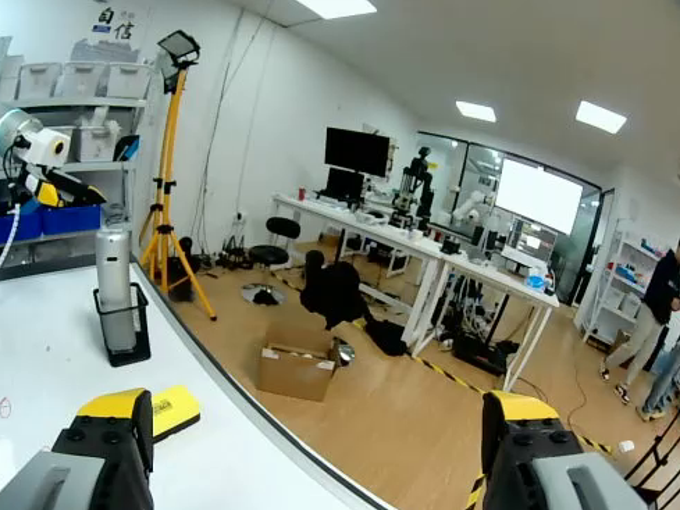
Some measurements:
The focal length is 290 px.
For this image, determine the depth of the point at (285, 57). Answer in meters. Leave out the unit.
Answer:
2.674
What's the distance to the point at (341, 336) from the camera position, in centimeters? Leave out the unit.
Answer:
200.7
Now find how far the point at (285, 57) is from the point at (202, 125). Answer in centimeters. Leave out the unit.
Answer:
127.3
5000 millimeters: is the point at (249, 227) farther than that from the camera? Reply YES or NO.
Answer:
NO
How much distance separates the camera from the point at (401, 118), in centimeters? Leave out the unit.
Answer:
492.9
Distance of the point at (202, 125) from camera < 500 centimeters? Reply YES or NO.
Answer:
YES
